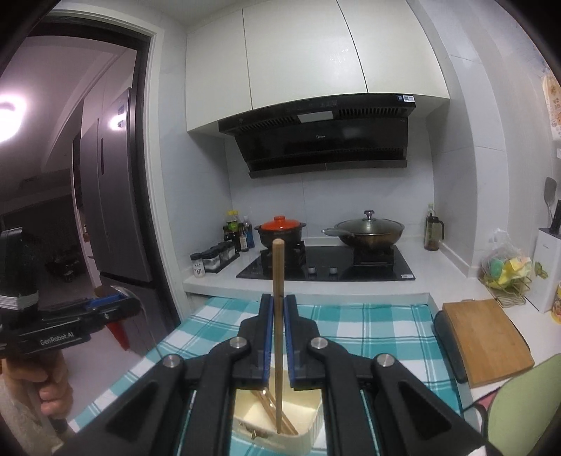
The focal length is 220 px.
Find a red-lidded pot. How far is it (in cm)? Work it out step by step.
Pixel: (283, 228)
Opposite edges: (258, 232), (301, 231)
Size in pixels = √((301 − 258)² + (232 − 231)²) = 43 px
Physical size ≈ 20.0 cm
Distance from the camera = focal length × physical size / size in pixels = 220 × 20.0 / 43 = 102.3 cm
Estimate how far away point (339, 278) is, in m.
0.80
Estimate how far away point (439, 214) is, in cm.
90.3
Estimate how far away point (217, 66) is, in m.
0.77
